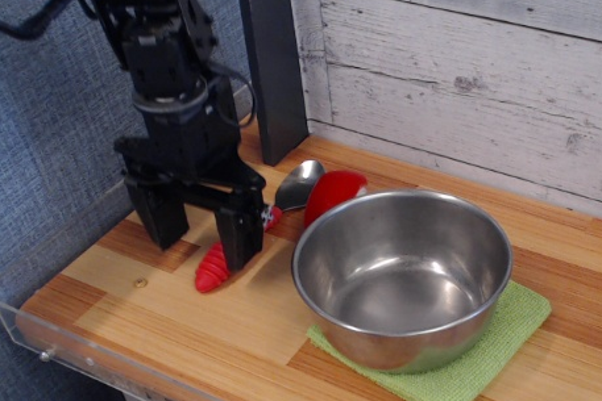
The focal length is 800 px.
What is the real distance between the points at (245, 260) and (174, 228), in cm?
6.3
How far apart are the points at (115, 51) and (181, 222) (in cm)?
13.0
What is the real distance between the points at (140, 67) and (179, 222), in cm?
12.6
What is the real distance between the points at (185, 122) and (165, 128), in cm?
1.4
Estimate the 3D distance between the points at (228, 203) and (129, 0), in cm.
12.0
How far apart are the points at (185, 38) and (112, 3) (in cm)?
4.3
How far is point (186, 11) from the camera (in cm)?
38.7
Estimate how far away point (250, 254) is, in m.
0.492
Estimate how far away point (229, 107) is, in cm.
45.7
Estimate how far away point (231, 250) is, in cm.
47.1
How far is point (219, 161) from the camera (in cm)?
45.8
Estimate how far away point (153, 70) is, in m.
0.407
